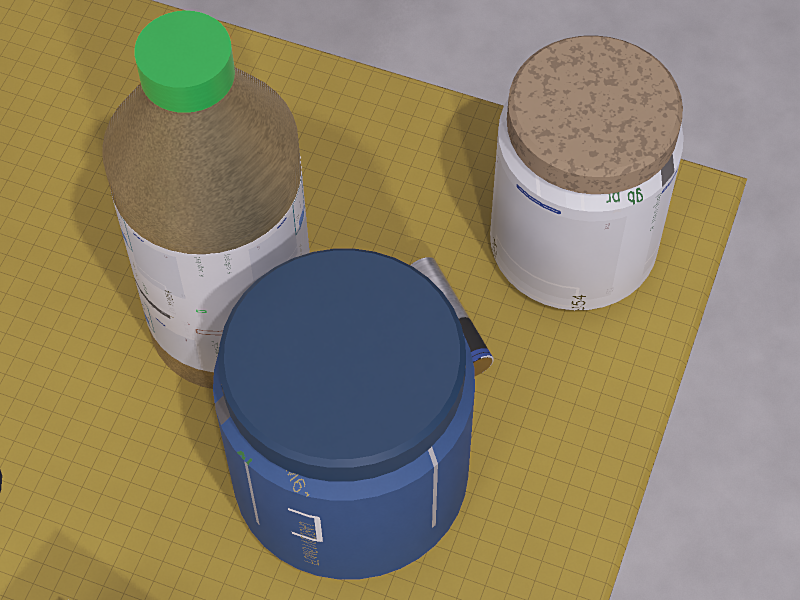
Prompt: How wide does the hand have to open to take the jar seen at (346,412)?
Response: about 0.085 m

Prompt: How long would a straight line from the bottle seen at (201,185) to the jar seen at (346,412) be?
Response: about 0.087 m

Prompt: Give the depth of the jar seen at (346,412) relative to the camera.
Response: about 0.546 m

